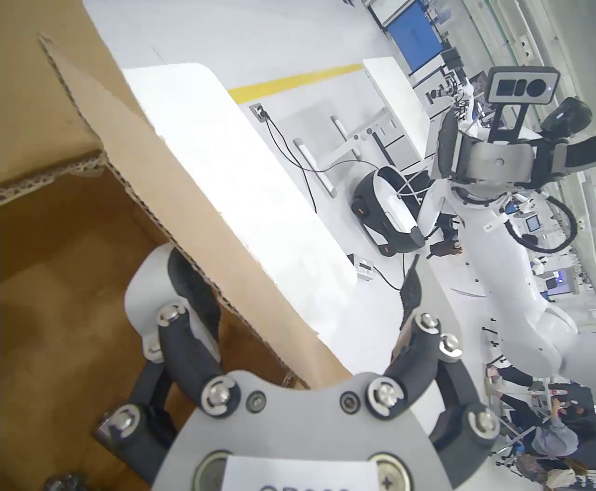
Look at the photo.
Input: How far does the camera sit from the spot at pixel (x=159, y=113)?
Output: 33.1 centimeters, roughly.
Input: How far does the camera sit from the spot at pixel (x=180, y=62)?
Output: 111.4 centimeters, roughly.
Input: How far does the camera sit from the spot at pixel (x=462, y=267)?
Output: 368.7 centimeters, roughly.
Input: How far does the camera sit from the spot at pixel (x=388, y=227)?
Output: 168.2 centimeters, roughly.
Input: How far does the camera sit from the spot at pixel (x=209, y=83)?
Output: 41.7 centimeters, roughly.
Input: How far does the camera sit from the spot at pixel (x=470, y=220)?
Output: 30.8 centimeters, roughly.
